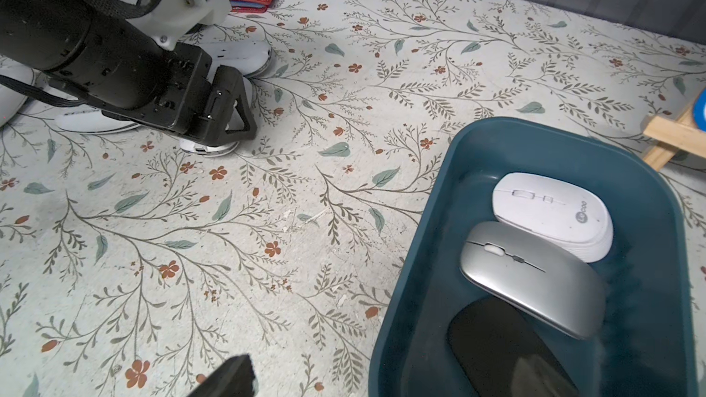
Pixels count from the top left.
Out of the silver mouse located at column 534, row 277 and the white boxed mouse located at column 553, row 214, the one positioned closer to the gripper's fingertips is the silver mouse.
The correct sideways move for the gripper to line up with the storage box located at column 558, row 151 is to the right.
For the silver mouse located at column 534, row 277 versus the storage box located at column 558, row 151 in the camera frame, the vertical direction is down.
